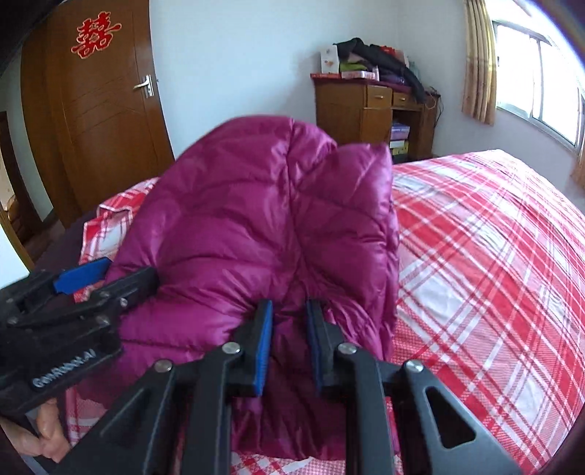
- Depth-wise, the point at [394, 91] or the point at [191, 371]: which comes first?
- the point at [191, 371]
- Straight-line distance, the point at [145, 221] to the point at [412, 382]? A rough figure will do.
- 189 mm
- Which is farther out, the point at [249, 284] or the point at [265, 112]?
- the point at [265, 112]
- Work out whether the point at [412, 382] or the point at [145, 221] is the more distant one.
- the point at [145, 221]
- How far is the point at [309, 330] from me, looking through this camera? A rough figure will do.
- 91 mm
- Please determine how far apart the point at [394, 91] and the point at [249, 284] are. A rough figure will do.
- 1845 mm
